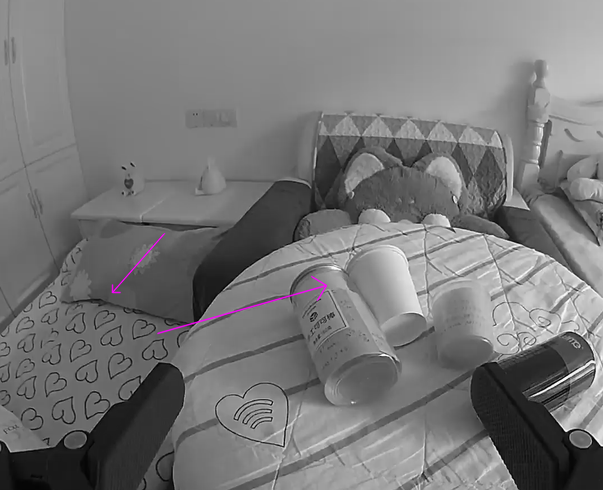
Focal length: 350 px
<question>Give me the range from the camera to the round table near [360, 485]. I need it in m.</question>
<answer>0.205 m</answer>
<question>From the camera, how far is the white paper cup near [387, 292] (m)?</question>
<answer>0.328 m</answer>
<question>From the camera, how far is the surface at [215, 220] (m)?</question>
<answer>1.193 m</answer>
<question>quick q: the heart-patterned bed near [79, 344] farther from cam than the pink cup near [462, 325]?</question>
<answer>yep</answer>
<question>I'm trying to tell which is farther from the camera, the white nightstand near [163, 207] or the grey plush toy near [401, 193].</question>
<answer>the white nightstand</answer>
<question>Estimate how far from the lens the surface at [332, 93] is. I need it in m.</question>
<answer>1.229 m</answer>
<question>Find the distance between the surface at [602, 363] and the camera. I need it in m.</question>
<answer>0.263 m</answer>
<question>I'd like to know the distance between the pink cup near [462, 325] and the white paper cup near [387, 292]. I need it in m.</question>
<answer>0.081 m</answer>
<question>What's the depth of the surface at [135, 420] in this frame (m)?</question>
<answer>0.075 m</answer>
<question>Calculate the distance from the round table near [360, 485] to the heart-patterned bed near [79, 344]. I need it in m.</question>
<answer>1.031 m</answer>
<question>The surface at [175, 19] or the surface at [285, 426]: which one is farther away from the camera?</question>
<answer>the surface at [175, 19]</answer>
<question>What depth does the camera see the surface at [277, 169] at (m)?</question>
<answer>1.436 m</answer>
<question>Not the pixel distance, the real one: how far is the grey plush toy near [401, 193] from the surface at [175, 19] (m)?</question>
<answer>1.217 m</answer>
